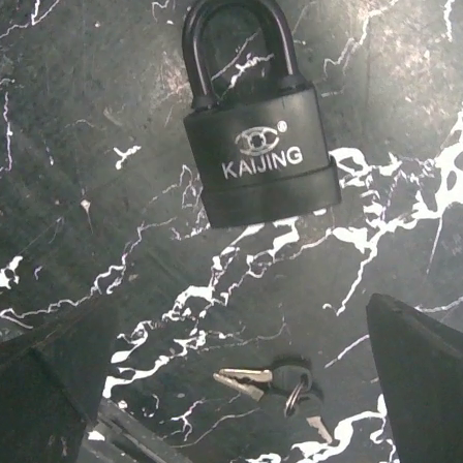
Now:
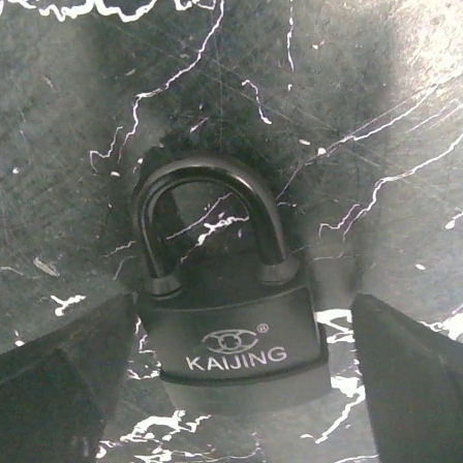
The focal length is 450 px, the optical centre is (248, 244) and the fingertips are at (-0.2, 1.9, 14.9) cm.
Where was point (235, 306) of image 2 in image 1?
[260, 103]
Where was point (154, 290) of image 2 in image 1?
[199, 106]
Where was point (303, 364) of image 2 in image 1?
[315, 170]
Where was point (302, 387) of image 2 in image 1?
[315, 189]
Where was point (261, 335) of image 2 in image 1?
[281, 134]
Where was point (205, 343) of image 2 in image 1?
[237, 145]
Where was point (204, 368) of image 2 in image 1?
[236, 174]
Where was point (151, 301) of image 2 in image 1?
[196, 114]
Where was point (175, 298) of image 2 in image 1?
[214, 110]
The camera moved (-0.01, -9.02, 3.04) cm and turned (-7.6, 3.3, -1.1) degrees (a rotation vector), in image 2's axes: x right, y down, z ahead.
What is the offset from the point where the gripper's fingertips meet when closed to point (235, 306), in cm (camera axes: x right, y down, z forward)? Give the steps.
Same point in image 1: (260, 103)
Lens distortion: small
Without the rotation = (260, 103) rotated by (7.6, -3.3, 1.1) degrees = (237, 34)
Parallax in y = 34 - 306 = -272 px
Pixels from centre = 34 - 244 = -210 px
Depth = (focal length · move down - pixels from centre · move ahead) / parallax = (450 · (-9.02) - (-210) · 3.04) / (-272) = (-4059 - (-638.4)) / (-272) = -3420.6 / (-272) = 12.6 cm
Right of the camera = (x - centre x) · depth / focal length = (235 - 248) · 12.6 / 450 = -0.4 cm
Down from the camera = (y - centre y) · depth / focal length = (306 - 244) · 12.6 / 450 = 1.7 cm
Offset = (right, down, depth) - fingertips = (-0.4, 1.7, 12.6) - (-0.2, 1.9, 14.9) = (-0.2, -0.2, -2.3) cm
Between the fingers? no
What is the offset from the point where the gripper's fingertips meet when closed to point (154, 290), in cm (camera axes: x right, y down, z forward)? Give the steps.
Same point in image 1: (199, 106)
Lens distortion: small
Without the rotation = (199, 106) rotated by (7.6, -3.3, 1.1) degrees = (173, 35)
Parallax in y = 35 - 290 = -255 px
Pixels from centre = 35 - 244 = -209 px
Depth = (focal length · move down - pixels from centre · move ahead) / parallax = (450 · (-9.02) - (-209) · 3.04) / (-255) = (-4059 - (-635.36)) / (-255) = -3423.64 / (-255) = 13.4 cm
Right of the camera = (x - centre x) · depth / focal length = (154 - 248) · 13.4 / 450 = -2.8 cm
Down from the camera = (y - centre y) · depth / focal length = (290 - 244) · 13.4 / 450 = 1.4 cm
Offset = (right, down, depth) - fingertips = (-2.8, 1.4, 13.4) - (-0.2, 1.9, 14.9) = (-2.6, -0.5, -1.5) cm
Between the fingers? maybe
